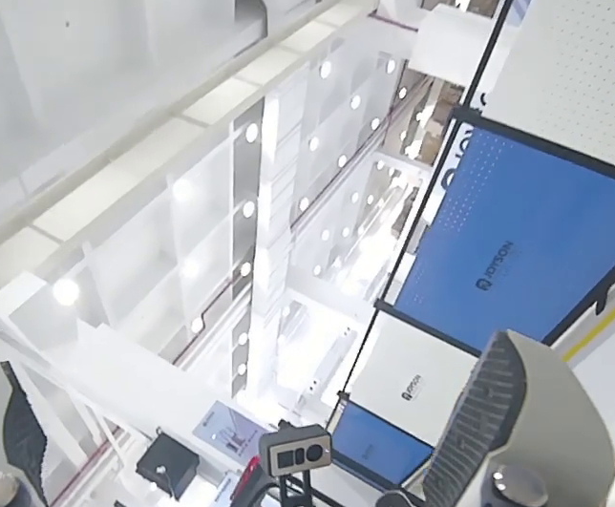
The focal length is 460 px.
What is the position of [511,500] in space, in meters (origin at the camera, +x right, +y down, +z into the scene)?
(0.032, 0.038, 0.070)

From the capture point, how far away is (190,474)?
3555 millimetres

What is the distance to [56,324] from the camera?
13.046 ft

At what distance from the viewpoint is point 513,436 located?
78mm

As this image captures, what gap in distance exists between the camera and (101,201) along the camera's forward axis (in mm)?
4104

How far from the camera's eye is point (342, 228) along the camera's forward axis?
276.88 inches

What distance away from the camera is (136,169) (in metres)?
4.34

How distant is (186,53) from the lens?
4.73 metres

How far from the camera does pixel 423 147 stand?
23.808 ft

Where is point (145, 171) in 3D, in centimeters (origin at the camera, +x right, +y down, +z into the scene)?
(-151.1, -78.6, 433.4)

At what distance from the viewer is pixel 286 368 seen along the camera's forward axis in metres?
6.92

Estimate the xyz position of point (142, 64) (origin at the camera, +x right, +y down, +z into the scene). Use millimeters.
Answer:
(-1553, -1804, 4418)
